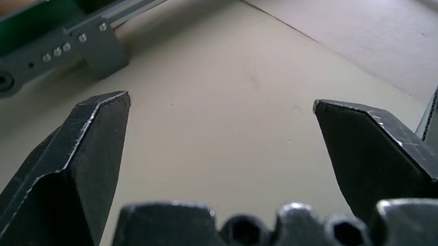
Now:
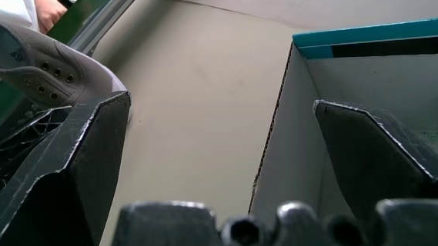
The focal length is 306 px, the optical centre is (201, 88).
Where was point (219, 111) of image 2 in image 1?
[265, 125]
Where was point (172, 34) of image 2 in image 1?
[226, 30]
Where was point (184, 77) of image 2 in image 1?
[231, 77]
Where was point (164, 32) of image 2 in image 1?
[217, 25]
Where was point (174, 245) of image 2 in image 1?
on the gripper
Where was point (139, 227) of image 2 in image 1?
on the gripper
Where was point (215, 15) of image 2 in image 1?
[278, 29]
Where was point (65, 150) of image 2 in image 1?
on the gripper
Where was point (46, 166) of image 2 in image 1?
on the gripper
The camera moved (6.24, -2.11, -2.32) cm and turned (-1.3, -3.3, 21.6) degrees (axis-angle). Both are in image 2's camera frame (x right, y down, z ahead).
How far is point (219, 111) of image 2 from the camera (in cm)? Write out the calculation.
Same point in image 1: (265, 125)
Lens distortion: small
Corrected for the turn = (265, 125) rotated by (1.3, 3.3, -21.6) degrees = (291, 89)
Parallax in x = 291 − 219 = 72 px
Pixels from centre = 291 − 201 = 90 px
Depth = (focal length × move right − pixels from centre × move ahead) / parallax = (306 × 6.24 − 90 × (-2.32)) / 72 = (1909.44 − (-208.8)) / 72 = 2118.24 / 72 = 29.4 cm
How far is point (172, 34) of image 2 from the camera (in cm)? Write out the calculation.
Same point in image 1: (226, 30)
Lens distortion: small
Corrected for the turn = (226, 30) rotated by (1.3, 3.3, -21.6) degrees = (219, 14)
Parallax in x = 219 − 172 = 47 px
Pixels from centre = 219 − 201 = 18 px
Depth = (focal length × move right − pixels from centre × move ahead) / parallax = (306 × 6.24 − 18 × (-2.32)) / 47 = (1909.44 − (-41.76)) / 47 = 1951.2 / 47 = 41.5 cm
